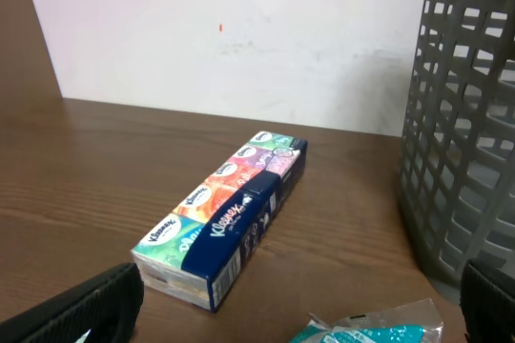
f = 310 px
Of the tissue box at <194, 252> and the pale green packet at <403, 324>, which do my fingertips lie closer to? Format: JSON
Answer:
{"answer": "pale green packet"}
